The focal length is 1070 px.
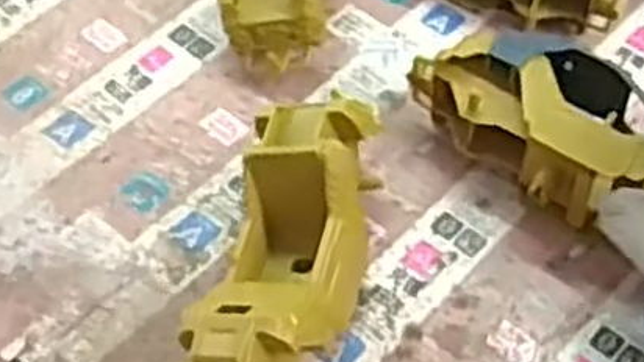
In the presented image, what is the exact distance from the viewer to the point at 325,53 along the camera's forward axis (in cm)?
58.9

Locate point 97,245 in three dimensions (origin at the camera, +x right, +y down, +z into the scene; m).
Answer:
(-0.108, 0.032, 0.525)

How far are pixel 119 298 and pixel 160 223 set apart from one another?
0.147 feet

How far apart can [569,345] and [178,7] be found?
0.294 m

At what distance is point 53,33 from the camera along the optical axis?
608 millimetres

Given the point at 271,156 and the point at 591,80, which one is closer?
the point at 271,156

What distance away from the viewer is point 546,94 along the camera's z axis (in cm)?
49.9

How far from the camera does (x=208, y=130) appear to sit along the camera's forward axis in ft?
1.851

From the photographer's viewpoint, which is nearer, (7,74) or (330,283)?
(330,283)

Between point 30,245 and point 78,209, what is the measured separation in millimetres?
29

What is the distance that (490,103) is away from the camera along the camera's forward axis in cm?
50.0

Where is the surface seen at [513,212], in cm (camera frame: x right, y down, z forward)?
(9.4, 1.6, 52.0)

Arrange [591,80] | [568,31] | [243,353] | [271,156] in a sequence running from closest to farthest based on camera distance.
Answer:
[243,353] < [271,156] < [591,80] < [568,31]

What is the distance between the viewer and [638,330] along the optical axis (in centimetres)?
48.2

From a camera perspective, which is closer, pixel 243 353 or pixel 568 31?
pixel 243 353

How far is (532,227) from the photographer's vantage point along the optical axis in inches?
20.23

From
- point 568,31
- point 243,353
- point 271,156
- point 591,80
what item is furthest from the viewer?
point 568,31

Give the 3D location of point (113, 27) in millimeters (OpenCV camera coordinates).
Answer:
(-116, -86, 608)

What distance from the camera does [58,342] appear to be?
49.3 centimetres

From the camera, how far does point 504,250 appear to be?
1.672 ft

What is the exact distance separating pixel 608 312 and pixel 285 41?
8.54 inches

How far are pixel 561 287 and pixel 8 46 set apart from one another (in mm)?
330

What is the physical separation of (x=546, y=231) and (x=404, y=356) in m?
0.096
